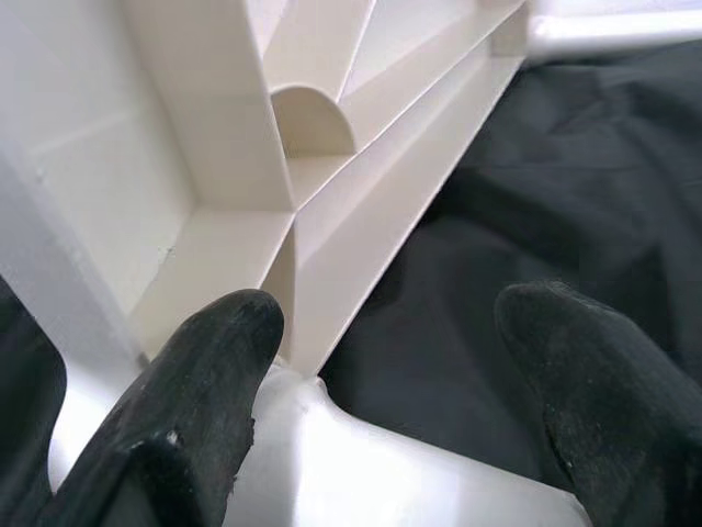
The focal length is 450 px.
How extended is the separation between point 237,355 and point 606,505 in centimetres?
6.2

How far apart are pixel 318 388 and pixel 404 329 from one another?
0.05m

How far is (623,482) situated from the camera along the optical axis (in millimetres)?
62

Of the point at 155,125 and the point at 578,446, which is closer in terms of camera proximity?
the point at 578,446

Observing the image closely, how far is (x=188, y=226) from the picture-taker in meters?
0.13

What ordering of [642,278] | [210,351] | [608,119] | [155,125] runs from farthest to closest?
[608,119]
[642,278]
[155,125]
[210,351]

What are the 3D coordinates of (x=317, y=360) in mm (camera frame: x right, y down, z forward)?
(-12, 37, 159)

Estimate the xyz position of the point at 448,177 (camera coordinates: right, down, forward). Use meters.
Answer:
(0.054, -0.045, 0.248)

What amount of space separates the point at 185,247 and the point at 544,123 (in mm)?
257

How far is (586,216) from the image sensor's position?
0.20 meters

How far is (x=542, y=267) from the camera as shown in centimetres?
17.6

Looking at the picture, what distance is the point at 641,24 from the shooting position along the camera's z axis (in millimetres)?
384

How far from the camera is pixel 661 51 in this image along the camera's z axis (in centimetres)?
35.8

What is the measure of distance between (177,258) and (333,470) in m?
0.07

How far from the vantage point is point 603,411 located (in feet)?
0.22

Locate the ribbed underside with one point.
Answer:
[274, 131]

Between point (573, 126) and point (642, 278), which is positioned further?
point (573, 126)

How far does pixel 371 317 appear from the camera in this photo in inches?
6.72
